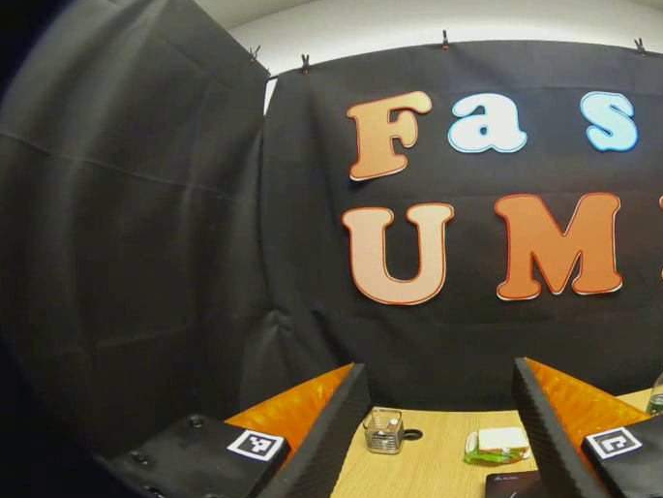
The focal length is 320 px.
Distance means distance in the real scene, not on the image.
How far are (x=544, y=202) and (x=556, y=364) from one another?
0.528 meters

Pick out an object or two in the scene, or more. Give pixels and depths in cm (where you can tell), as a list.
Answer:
- sandwich plate (498,446): 44.8 cm
- wire basket (383,430)

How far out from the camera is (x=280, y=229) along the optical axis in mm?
957

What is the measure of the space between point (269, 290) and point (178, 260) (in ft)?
1.155

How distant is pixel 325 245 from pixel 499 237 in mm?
502

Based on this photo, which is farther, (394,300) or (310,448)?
(394,300)

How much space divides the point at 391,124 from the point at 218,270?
2.207 ft

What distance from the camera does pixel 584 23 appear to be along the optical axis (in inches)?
34.58

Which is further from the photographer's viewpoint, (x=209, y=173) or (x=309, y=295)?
(x=309, y=295)

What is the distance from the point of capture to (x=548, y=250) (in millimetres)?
648

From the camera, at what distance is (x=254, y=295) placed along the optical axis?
0.902 meters

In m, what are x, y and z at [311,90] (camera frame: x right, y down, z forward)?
(-0.112, -0.618, 0.970)

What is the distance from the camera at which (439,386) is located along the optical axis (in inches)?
30.93

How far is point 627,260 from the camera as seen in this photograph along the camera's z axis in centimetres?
54.5

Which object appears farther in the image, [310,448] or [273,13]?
[273,13]

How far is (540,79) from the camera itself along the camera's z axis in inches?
24.66

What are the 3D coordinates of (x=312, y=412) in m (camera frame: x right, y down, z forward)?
(-0.013, 0.073, 0.109)

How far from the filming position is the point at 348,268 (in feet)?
2.967
